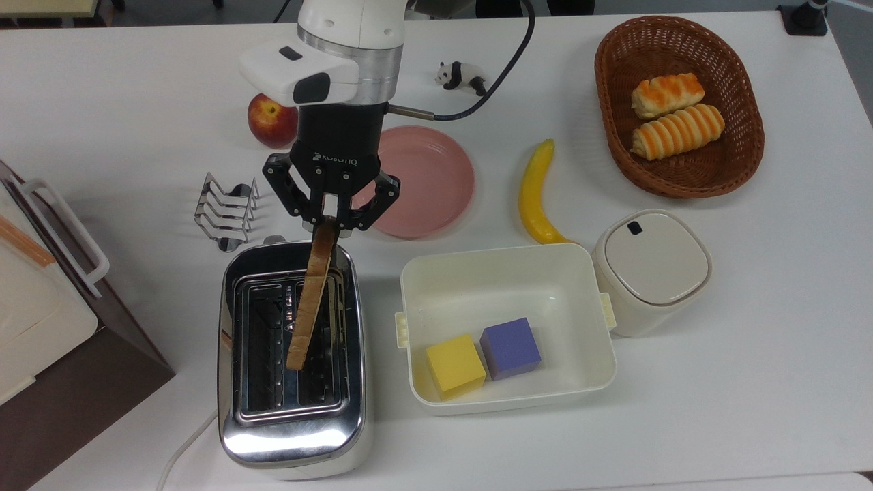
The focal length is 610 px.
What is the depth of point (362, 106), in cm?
53.3
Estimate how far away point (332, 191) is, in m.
0.578
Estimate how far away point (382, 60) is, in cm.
48.4
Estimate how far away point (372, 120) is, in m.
0.522
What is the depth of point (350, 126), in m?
0.513
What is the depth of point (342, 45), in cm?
46.6
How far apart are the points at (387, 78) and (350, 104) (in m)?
0.038
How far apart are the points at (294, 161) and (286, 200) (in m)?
0.043
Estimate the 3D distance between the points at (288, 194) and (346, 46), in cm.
17.0
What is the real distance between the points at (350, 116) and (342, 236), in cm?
14.5
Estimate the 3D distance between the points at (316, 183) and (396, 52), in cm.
14.6
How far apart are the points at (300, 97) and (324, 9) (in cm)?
6.8
